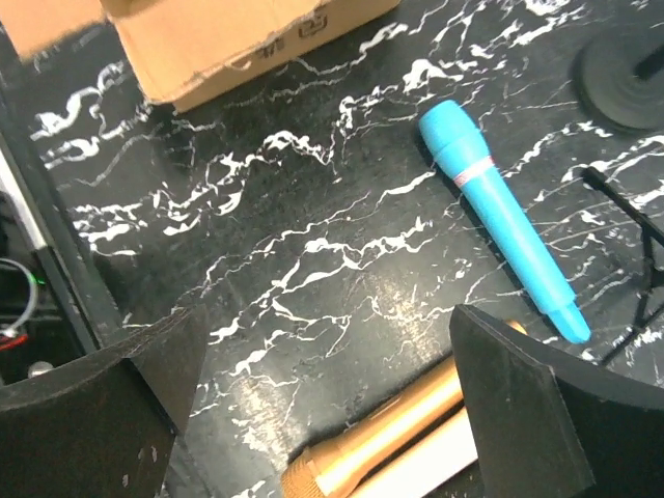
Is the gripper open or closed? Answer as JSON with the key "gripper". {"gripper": "open"}
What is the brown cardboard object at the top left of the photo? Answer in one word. Box
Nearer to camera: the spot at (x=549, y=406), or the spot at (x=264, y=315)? spot at (x=549, y=406)
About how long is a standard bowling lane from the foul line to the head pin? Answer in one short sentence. It is 60 feet, or about 18.3 metres, long.
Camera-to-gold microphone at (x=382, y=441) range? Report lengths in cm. 35.1
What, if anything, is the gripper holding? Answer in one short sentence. The gripper isn't holding anything.
